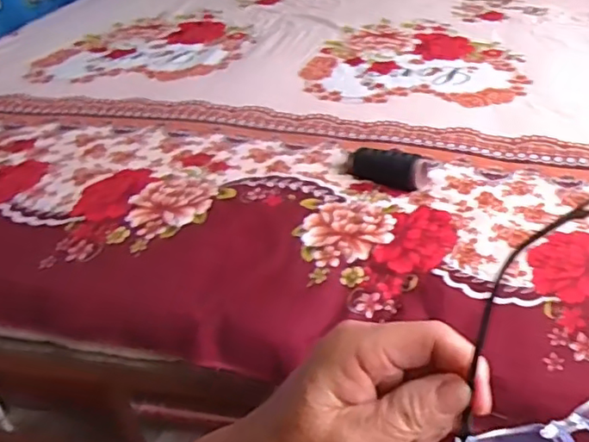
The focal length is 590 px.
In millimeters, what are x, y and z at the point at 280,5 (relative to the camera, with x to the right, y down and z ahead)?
(-33, -546, 1466)

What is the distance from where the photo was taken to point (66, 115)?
1.051 meters

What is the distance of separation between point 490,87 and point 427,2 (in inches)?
19.47

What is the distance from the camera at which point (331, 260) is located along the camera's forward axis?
690 mm

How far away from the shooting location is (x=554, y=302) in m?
0.597

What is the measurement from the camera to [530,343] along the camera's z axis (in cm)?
57.8

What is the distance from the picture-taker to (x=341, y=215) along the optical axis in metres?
0.735

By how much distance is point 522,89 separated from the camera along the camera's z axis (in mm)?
991

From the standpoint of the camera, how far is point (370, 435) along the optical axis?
25.1 centimetres

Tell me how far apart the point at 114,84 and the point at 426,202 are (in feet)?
2.276

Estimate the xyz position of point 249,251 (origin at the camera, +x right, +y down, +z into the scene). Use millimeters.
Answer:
(-49, 33, 705)

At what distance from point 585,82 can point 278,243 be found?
672mm

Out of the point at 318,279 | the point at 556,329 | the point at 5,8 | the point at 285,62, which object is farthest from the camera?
the point at 5,8

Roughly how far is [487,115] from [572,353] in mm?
477

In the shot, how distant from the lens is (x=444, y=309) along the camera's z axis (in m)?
0.628

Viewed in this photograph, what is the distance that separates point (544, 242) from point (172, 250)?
437 mm

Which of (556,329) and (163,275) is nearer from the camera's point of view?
(556,329)

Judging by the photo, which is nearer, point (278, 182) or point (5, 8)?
point (278, 182)

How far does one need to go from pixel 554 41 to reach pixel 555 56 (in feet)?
0.289

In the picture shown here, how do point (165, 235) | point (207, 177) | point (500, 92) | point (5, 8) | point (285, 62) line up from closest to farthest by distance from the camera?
point (165, 235), point (207, 177), point (500, 92), point (285, 62), point (5, 8)

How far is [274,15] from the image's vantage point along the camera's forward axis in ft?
4.658

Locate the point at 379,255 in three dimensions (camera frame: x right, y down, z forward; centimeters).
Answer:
(10.1, 3.9, 68.6)

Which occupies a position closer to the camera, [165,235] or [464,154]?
[165,235]
